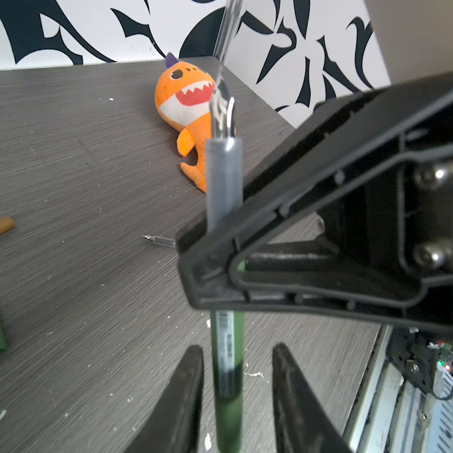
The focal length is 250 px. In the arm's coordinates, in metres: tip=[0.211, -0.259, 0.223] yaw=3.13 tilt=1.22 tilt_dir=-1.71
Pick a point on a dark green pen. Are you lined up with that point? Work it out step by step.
Dark green pen: at (228, 353)
Spot straight below the gripper: (233, 362)
Offset right in the image ≈ -0.008 m
Offset up in the image ≈ -0.002 m
Image right, in the arm's axes = (cos(yaw), sin(yaw)) = (cos(3.13), sin(3.13)) = (-1.000, 0.012)
Image up, in the arm's axes = (-sin(yaw), cos(yaw)) = (-0.012, -1.000)
Move = offset right × image right + offset up × image up = -0.008 × (-1.000, 0.012) + (-0.002) × (-0.012, -1.000) = (0.008, 0.002) m
Goal = tip + move = (0.211, -0.259) + (0.008, 0.002) = (0.219, -0.257) m
Length of the move = √(0.008² + 0.002²) = 0.008 m
Lined up (within 0.02 m)? 0.008 < 0.02, so yes
